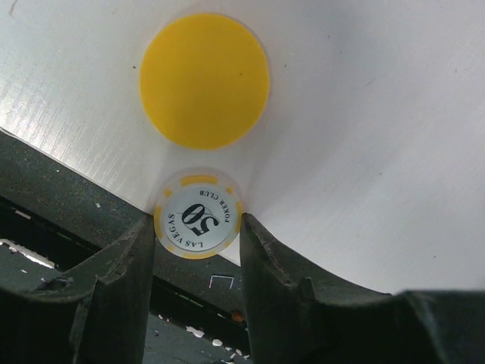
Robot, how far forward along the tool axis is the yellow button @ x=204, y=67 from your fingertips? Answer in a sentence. Along the gripper's pointing direction, the yellow button @ x=204, y=67 lies ahead of the fingertips by 2.9 centimeters.
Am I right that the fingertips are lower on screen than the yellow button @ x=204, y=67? Yes.
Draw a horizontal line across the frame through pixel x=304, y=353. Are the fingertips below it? No.
